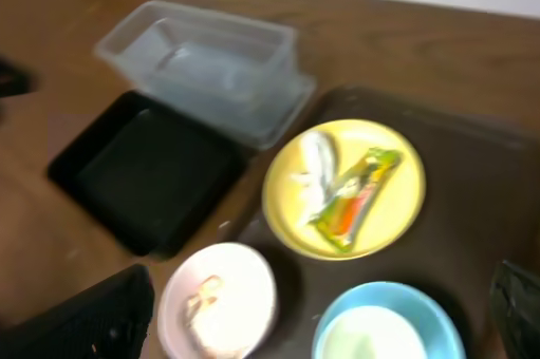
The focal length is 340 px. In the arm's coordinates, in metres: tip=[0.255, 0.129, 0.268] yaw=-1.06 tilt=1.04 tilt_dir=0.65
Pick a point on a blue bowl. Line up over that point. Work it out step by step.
Blue bowl: pixel (394, 296)
Spot straight below the gripper: below the picture
Gap right in the picture: about 0.017 m
Gap up in the picture: about 0.053 m
Picture right, in the arm's axes = (cos(yaw), sin(yaw)) = (cos(-1.06), sin(-1.06)) = (0.489, -0.872)
Picture up, in the arm's axes = (-sin(yaw), cos(yaw)) = (0.872, 0.489)
Move = gap right * picture right + gap up * picture up = 0.017 * (0.489, -0.872) + 0.053 * (0.872, 0.489) = (0.055, 0.011) m
Target = tip + move = (0.255, 0.129) + (0.055, 0.011) = (0.310, 0.140) m
Distance to move = sqrt(0.055^2 + 0.011^2) = 0.056 m
Lined up to begin with (within 0.02 m)? 0.056 >= 0.02, so no
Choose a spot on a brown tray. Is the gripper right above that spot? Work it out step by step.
Brown tray: pixel (473, 228)
Spot straight below the gripper: below the picture
Gap right in the picture: about 0.107 m
Gap up in the picture: about 0.125 m
Picture right, in the arm's axes = (cos(yaw), sin(yaw)) = (cos(-1.06), sin(-1.06)) = (0.489, -0.872)
Picture up, in the arm's axes = (-sin(yaw), cos(yaw)) = (0.872, 0.489)
Move = gap right * picture right + gap up * picture up = 0.107 * (0.489, -0.872) + 0.125 * (0.872, 0.489) = (0.161, -0.032) m
Target = tip + move = (0.255, 0.129) + (0.161, -0.032) = (0.416, 0.097) m
Distance to move = sqrt(0.161^2 + (-0.032)^2) = 0.164 m
Lined up (within 0.02 m)? 0.164 >= 0.02, so no
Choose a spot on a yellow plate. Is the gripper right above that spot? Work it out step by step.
Yellow plate: pixel (356, 135)
Spot straight below the gripper: below the picture
Gap right in the picture: about -0.008 m
Gap up in the picture: about 0.260 m
Picture right, in the arm's axes = (cos(yaw), sin(yaw)) = (cos(-1.06), sin(-1.06)) = (0.489, -0.872)
Picture up, in the arm's axes = (-sin(yaw), cos(yaw)) = (0.872, 0.489)
Move = gap right * picture right + gap up * picture up = -0.008 * (0.489, -0.872) + 0.260 * (0.872, 0.489) = (0.223, 0.134) m
Target = tip + move = (0.255, 0.129) + (0.223, 0.134) = (0.478, 0.263) m
Distance to move = sqrt(0.223^2 + 0.134^2) = 0.260 m
Lined up (within 0.02 m)? 0.260 >= 0.02, so no
